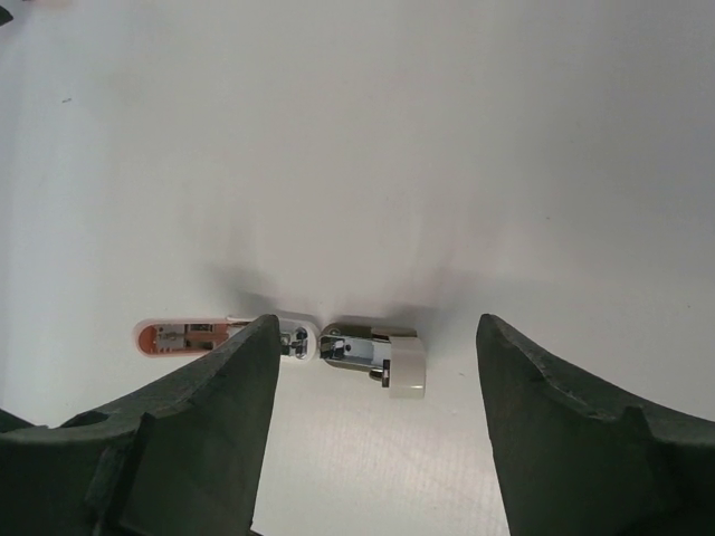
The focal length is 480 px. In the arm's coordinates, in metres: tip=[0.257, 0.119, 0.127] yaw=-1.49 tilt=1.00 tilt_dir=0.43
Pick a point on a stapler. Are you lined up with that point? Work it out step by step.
Stapler: at (370, 350)
Spot straight below the gripper: (484, 304)
Error right in the picture ≈ -0.061 m
Error up in the picture ≈ -0.026 m
Picture right, in the arm's axes = (cos(yaw), sin(yaw)) = (cos(-1.49), sin(-1.49)) = (0.081, -0.997)
Picture up, in the arm's axes = (-sin(yaw), cos(yaw)) = (0.997, 0.081)
Move = error right × picture right + error up × picture up = -0.061 × (0.081, -0.997) + (-0.026) × (0.997, 0.081) = (-0.031, 0.059) m
Target = tip + move = (0.257, 0.119) + (-0.031, 0.059) = (0.226, 0.178) m
Distance to move = √((-0.031)² + 0.059²) = 0.067 m
Lined up (within 0.02 m)? 0.067 ≥ 0.02, so no
